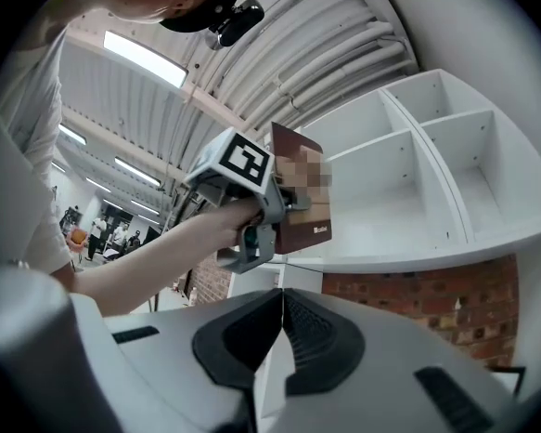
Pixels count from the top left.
- Which is the far one, the book at x=305, y=233 or the point at x=211, y=295?
(A) the book at x=305, y=233
(B) the point at x=211, y=295
- (B) the point at x=211, y=295
- How far does the point at x=395, y=146 lie from the point of view of this shot?
(A) 0.116 metres
(B) 0.447 metres
(C) 0.285 metres
(D) 0.181 metres
- (C) 0.285 metres
- Report the depth value at the point at x=403, y=276.
(A) 0.691 metres
(B) 0.479 metres
(C) 0.231 metres
(D) 0.333 metres
- (D) 0.333 metres
